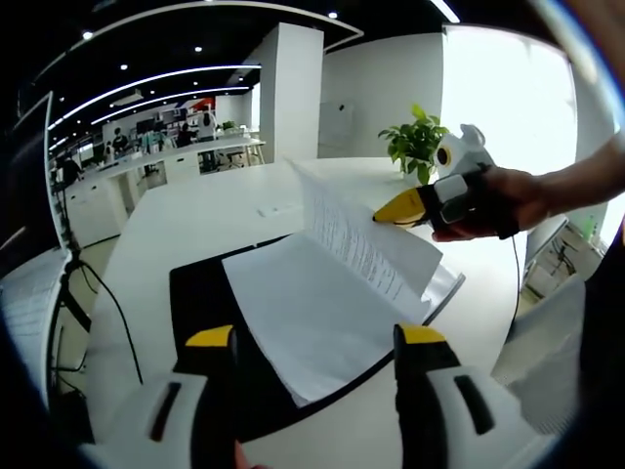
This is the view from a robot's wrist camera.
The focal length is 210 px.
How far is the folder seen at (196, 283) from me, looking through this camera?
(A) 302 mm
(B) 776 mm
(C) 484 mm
A

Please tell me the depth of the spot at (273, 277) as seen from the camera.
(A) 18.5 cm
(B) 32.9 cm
B

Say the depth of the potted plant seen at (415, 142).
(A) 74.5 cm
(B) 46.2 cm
A

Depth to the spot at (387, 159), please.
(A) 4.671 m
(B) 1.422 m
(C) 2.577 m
B

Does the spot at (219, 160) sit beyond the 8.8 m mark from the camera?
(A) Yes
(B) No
B

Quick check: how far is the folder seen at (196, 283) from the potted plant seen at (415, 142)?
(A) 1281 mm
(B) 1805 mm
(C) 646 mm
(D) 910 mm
D

